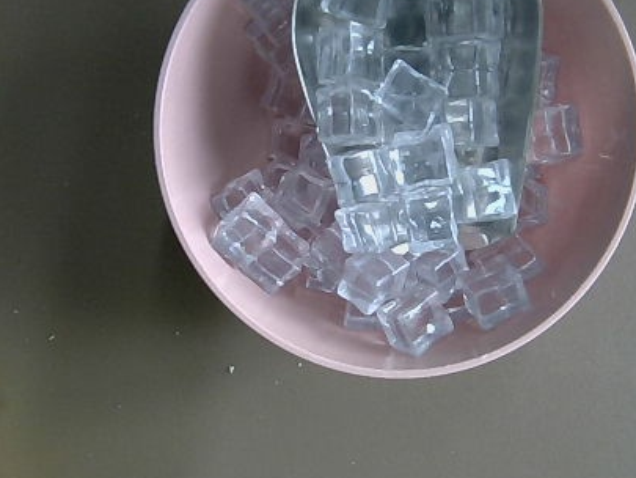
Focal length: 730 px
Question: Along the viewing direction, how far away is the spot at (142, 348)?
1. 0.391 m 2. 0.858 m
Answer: 1

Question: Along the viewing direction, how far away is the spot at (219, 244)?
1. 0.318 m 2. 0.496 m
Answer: 1

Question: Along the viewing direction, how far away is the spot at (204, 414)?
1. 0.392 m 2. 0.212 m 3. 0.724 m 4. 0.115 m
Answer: 1

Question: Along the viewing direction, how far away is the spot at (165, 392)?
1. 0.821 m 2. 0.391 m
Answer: 2

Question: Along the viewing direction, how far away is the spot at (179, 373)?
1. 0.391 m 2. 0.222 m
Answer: 1

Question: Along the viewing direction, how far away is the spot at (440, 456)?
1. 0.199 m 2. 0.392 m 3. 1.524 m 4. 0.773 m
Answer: 2

